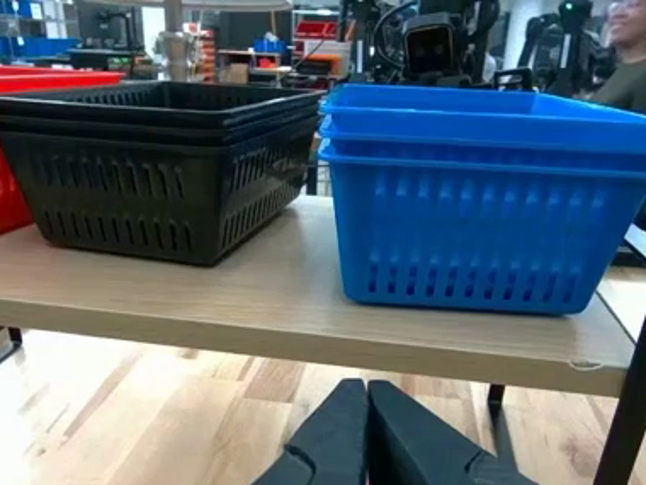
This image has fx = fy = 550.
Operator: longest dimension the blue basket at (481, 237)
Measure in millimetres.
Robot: 98mm.
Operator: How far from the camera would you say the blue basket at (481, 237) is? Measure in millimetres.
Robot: 195mm.
